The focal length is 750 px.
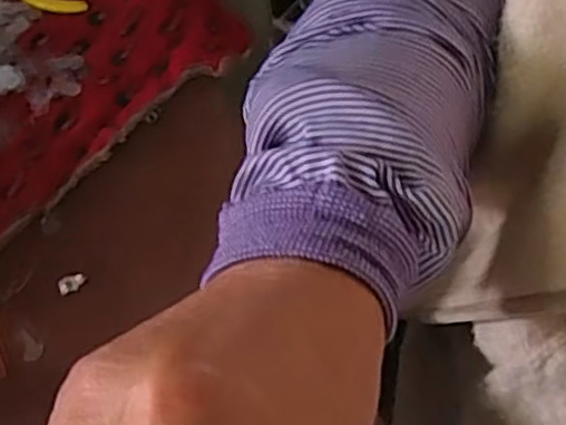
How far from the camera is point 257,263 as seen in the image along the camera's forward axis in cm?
22.0

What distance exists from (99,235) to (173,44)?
0.394 feet

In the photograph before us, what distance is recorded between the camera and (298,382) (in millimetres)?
183

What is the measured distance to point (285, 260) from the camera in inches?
8.59

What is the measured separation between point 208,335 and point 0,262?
0.218m

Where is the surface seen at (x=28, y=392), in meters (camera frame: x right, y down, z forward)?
(-0.117, 0.083, 0.337)

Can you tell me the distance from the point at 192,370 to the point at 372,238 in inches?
3.28

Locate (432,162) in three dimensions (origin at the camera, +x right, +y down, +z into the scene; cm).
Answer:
(4.8, -1.6, 24.7)

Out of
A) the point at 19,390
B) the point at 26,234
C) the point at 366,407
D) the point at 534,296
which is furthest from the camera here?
the point at 26,234

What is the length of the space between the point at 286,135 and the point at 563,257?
10.4cm

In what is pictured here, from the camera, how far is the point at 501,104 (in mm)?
310

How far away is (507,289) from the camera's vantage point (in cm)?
29.5

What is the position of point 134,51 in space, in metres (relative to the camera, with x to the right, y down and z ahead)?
(-0.085, -0.091, 0.422)

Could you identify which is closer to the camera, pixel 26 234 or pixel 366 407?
pixel 366 407

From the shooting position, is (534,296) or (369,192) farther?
(534,296)

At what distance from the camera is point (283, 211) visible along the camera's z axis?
233 millimetres

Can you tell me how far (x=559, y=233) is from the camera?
267mm

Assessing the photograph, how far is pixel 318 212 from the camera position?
22.9cm

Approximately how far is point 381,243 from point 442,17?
0.108m

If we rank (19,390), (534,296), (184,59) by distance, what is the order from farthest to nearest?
1. (184,59)
2. (19,390)
3. (534,296)

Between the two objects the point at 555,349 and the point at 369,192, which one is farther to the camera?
the point at 555,349

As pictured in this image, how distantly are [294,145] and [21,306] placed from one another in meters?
0.178

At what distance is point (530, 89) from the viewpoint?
0.300m
